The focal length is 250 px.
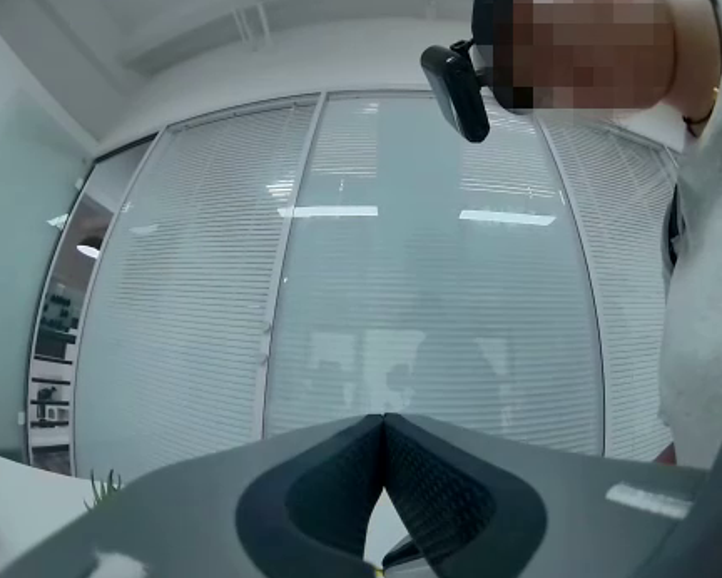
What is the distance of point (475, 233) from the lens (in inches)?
30.67

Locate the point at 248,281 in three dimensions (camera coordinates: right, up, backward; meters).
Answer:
(-0.387, 0.026, -0.838)

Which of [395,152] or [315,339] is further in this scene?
[395,152]

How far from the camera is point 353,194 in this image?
88.7 cm

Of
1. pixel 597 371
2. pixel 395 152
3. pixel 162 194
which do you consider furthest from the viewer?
pixel 162 194

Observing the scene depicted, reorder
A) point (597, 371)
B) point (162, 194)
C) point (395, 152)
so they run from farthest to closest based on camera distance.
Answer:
point (162, 194)
point (395, 152)
point (597, 371)

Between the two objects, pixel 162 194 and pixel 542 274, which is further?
pixel 162 194

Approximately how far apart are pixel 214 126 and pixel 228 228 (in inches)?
30.58

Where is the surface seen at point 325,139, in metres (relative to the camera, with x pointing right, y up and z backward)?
(-0.165, 0.644, -1.000)

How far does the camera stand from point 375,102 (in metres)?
1.05

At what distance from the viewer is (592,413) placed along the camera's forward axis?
0.54m

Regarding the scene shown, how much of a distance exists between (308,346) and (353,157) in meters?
0.74

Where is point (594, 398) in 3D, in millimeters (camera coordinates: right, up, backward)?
(720, -348, -556)

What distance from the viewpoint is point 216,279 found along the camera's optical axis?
86.0 cm

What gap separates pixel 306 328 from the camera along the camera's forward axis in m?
0.76

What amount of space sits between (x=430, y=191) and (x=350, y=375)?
2.230 feet

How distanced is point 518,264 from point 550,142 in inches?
27.53

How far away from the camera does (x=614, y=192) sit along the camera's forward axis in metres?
0.76

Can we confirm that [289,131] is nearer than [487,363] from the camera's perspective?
No

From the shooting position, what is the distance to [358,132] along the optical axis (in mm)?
990

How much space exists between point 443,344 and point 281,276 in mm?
554

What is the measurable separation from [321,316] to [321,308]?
26 mm

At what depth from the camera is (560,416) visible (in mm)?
563
